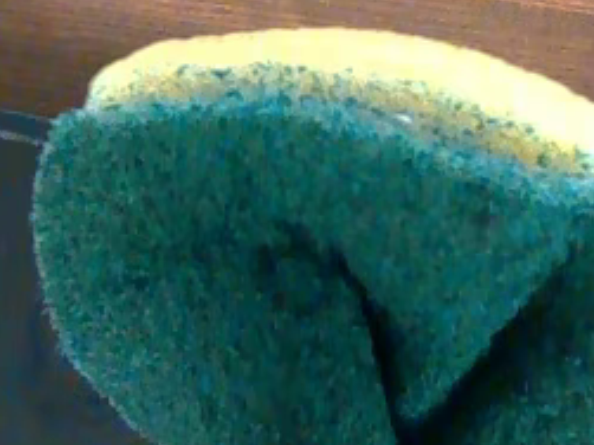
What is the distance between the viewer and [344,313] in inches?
2.94

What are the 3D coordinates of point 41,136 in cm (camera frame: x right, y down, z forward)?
(-8.7, -3.0, 27.5)

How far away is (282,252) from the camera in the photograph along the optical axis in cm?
7.5

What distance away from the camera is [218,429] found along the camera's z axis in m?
0.082

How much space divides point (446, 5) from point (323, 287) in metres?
0.236

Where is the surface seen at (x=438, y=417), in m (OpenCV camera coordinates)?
(0.014, 0.019, 0.076)

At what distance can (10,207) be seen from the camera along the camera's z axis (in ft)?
0.909

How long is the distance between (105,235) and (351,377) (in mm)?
28

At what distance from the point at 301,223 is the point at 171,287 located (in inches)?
0.63

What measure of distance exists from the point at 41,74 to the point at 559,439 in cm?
25.1

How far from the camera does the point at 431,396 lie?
0.075m

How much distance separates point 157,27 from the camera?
0.282m

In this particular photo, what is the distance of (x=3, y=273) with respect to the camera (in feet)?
0.908

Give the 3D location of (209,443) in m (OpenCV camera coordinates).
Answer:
(-0.009, 0.024, 0.083)

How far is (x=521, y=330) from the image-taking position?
0.071m

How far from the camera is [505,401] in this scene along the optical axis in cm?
7.1
